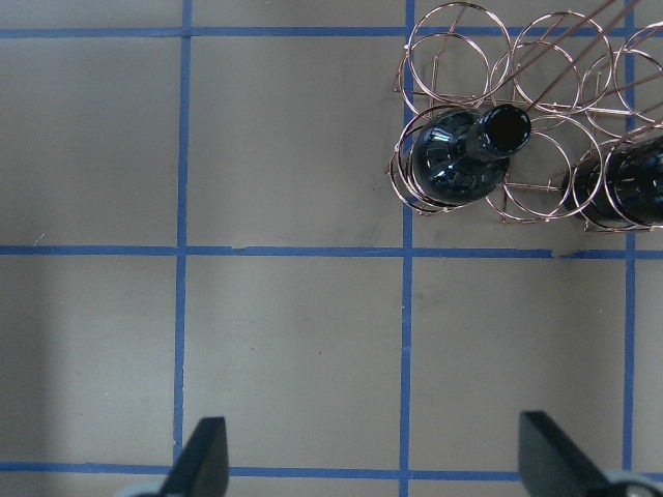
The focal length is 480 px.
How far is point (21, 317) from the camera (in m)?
0.52
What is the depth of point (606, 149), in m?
0.41
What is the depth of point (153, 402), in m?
0.52
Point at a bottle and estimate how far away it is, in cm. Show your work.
Location: (463, 149)
Endpoints: (429, 123), (505, 173)
Span in the image = √((505 − 429)² + (173 − 123)²) = 91 px
Actual span ≈ 6.6 cm
Distance = focal length × actual span ÷ span in the image = 480 × 6.6 ÷ 91 = 34.8 cm
